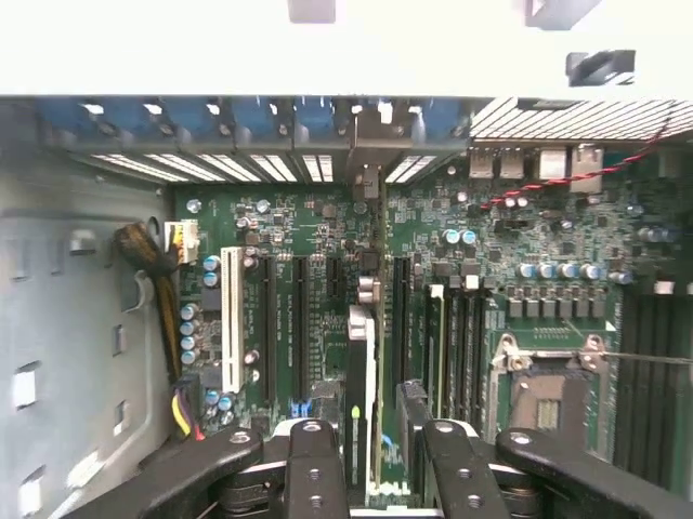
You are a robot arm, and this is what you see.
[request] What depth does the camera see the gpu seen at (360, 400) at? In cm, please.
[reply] 18.9 cm
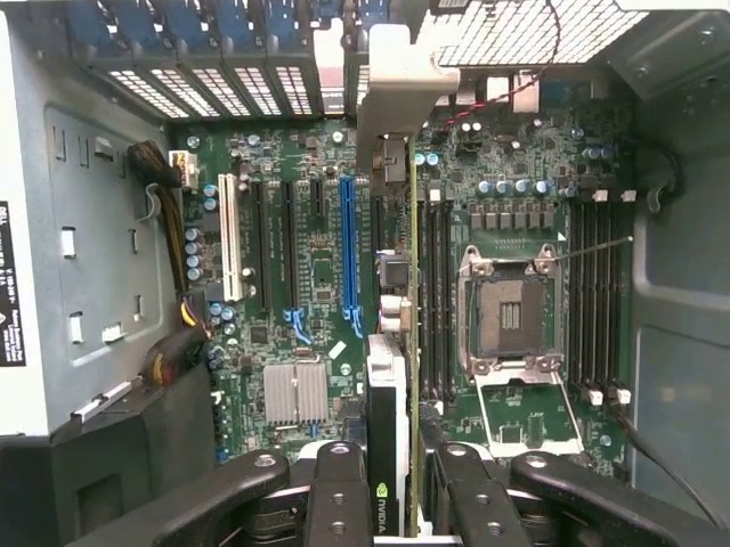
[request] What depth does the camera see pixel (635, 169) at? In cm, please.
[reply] 32.2 cm
